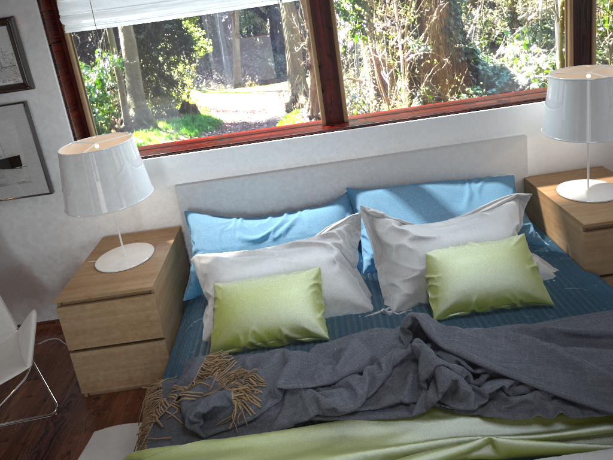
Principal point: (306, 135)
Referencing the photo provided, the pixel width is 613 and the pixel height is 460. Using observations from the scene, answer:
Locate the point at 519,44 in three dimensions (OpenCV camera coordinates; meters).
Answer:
(1.14, -0.49, 2.79)

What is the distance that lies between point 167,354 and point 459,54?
2.07m

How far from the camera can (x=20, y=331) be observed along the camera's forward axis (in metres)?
2.36

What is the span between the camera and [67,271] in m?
2.90

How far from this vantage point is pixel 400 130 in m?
2.75

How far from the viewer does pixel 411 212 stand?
258 cm

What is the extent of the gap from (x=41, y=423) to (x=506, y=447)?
76.3 inches

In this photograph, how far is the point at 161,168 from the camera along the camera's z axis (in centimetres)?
276

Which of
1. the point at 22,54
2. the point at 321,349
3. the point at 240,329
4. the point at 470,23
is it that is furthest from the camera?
the point at 470,23

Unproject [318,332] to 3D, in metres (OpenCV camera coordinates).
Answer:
(0.05, 0.77, 2.03)

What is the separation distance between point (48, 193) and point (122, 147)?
729 millimetres

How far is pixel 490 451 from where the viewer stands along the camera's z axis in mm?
1430

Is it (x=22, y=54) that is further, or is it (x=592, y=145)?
(x=592, y=145)

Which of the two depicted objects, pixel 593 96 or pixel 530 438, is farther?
pixel 593 96

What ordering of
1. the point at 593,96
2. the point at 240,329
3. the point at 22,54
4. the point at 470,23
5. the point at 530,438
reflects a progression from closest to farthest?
the point at 530,438
the point at 240,329
the point at 593,96
the point at 22,54
the point at 470,23

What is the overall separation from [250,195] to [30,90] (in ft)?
4.03

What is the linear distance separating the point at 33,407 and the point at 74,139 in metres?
1.26

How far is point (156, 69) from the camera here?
9.07 ft

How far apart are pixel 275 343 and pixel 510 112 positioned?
1.67 meters

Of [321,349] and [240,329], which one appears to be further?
[240,329]

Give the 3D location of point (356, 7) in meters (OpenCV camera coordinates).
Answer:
(0.26, -0.66, 2.71)

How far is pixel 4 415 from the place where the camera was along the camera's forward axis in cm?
234

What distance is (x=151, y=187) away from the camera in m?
2.48
